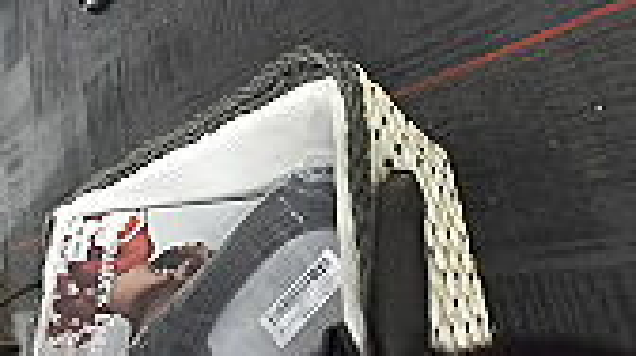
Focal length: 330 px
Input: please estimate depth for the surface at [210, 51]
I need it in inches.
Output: Around 25.0 inches.
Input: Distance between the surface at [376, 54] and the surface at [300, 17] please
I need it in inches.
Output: Around 5.9 inches.
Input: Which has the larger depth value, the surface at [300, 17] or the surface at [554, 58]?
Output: The surface at [300, 17].
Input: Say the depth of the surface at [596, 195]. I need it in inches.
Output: Around 12.7 inches.
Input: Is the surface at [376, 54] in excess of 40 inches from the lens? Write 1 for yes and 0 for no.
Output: 0
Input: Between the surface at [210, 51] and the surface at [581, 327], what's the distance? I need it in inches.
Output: Around 26.9 inches.
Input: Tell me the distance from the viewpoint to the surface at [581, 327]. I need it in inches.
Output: Around 12.9 inches.
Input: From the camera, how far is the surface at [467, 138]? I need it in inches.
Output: Around 15.3 inches.
